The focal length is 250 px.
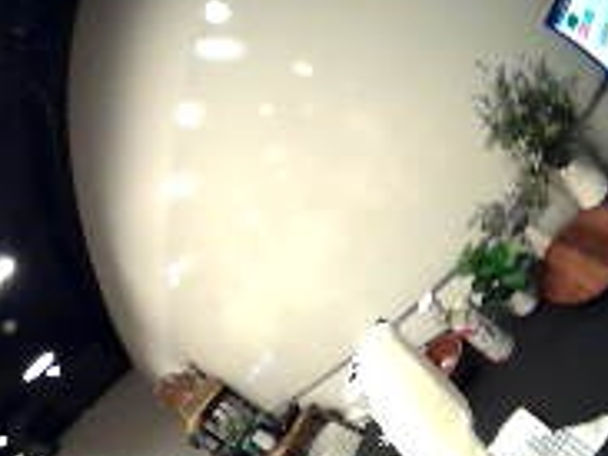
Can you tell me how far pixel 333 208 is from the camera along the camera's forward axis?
909 mm

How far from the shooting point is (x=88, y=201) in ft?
7.83

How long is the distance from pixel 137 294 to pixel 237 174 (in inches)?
88.11

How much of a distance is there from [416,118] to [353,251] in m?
0.50

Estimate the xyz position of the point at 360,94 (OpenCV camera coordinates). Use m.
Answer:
(0.169, -0.410, 0.723)

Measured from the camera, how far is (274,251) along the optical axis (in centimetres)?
113.1

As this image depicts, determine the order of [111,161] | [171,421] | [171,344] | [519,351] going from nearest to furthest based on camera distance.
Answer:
[519,351] → [111,161] → [171,344] → [171,421]

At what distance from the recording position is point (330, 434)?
1118 millimetres

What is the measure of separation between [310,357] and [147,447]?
537.8cm

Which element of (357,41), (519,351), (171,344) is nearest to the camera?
(519,351)

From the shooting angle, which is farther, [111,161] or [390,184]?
[111,161]

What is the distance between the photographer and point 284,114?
870mm

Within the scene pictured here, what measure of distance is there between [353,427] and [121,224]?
8.293 ft

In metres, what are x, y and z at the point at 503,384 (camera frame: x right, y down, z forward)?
(0.453, 0.338, 0.399)

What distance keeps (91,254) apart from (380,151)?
13.584ft

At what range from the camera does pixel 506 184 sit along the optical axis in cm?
59.4

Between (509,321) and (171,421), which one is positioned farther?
(171,421)

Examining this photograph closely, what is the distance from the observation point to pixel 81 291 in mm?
3190

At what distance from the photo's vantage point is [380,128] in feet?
2.40

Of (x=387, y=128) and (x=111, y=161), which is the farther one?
(x=111, y=161)

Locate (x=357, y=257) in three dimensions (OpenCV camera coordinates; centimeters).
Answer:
(20.0, 11.1, 93.3)

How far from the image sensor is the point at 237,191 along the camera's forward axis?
3.628 feet

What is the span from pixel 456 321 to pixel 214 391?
236.6 cm
